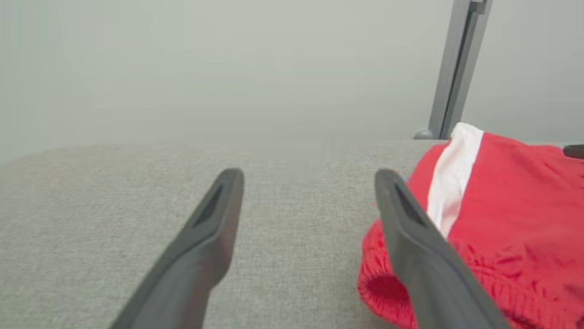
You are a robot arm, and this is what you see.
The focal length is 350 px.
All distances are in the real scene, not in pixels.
(1) Measure the straight-line distance from point (54, 154) to point (88, 289).
Solution: About 10.3 inches, straight-line.
(2) How far back from the lens is point (493, 264)?
Solution: Around 6.6 inches.
(3) What margin of depth does point (119, 224) have over point (566, 291)?
Solution: By about 5.0 inches.
(4) What distance separates point (493, 264) from point (566, 291)?
Solution: The distance is about 1.4 inches.
(5) Camera-to-point (126, 105) range?
Solution: Maybe 27.9 inches.
